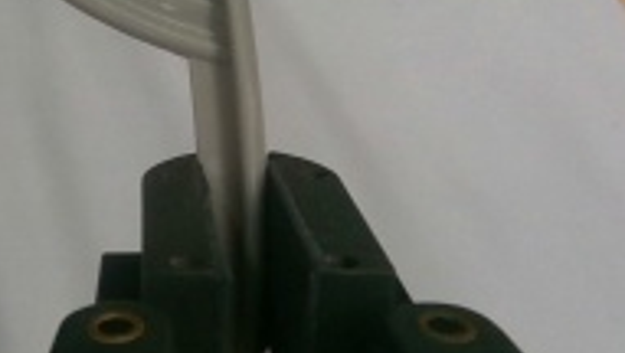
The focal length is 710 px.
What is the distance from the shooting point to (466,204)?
298 millimetres

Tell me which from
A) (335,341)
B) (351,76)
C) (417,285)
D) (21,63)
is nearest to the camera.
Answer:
(335,341)

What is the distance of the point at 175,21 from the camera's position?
3.71 inches

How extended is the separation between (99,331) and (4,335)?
0.517ft

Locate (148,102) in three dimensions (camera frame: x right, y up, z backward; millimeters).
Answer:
(-62, 28, -262)

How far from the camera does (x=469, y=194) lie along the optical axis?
301 millimetres

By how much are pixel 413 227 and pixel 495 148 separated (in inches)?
2.30

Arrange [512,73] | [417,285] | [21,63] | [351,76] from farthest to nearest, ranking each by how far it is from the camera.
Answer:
1. [512,73]
2. [351,76]
3. [417,285]
4. [21,63]

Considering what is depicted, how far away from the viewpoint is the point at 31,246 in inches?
8.70

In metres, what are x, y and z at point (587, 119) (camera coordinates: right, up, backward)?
(0.118, 0.025, -0.345)

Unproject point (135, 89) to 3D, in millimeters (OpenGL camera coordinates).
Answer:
(-67, 33, -262)

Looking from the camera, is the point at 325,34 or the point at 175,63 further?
the point at 325,34

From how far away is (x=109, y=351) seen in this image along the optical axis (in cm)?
6.6

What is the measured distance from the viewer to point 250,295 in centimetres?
9.6

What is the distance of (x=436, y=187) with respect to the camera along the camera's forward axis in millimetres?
296

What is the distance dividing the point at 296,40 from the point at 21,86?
0.380 ft

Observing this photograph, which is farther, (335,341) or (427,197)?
(427,197)

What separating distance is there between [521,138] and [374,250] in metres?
0.254

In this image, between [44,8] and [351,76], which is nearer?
[44,8]

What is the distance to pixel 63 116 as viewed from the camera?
0.805 feet

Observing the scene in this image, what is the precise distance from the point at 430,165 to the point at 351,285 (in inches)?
8.84

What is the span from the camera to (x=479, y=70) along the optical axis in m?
0.334
